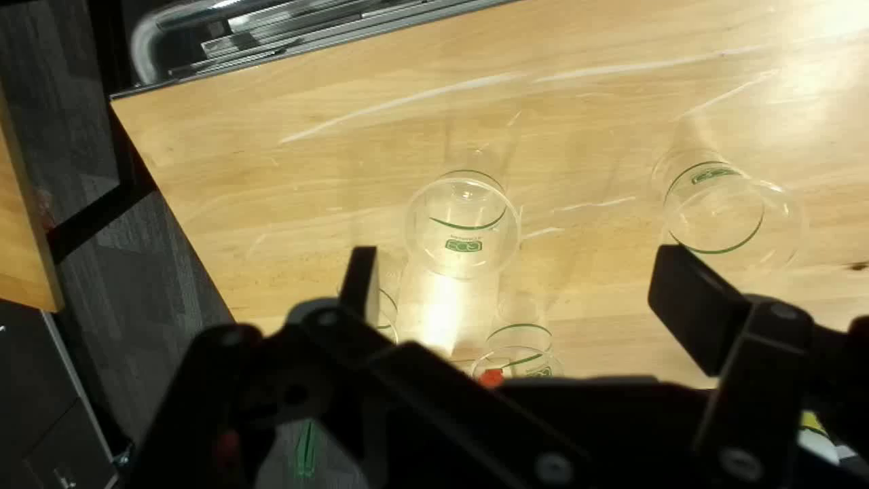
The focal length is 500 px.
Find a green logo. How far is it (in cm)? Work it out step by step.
Pixel: (466, 246)
Edges: (445, 245), (481, 247)
Span in pixels = √((481 − 445)² + (247 − 245)²) = 36 px
Physical span ≈ 3.8 cm
Distance = focal length × physical span / span in pixels = 500 × 3.8 / 36 = 52.8 cm
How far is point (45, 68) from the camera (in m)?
1.460
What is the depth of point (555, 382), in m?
0.096
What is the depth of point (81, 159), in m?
1.610
